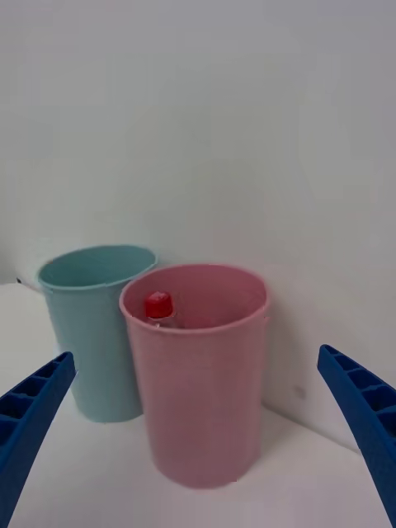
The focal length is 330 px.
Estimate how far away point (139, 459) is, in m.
0.408
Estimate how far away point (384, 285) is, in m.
0.328
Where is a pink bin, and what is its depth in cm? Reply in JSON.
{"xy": [202, 388], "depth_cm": 31.3}
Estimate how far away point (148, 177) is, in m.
0.491
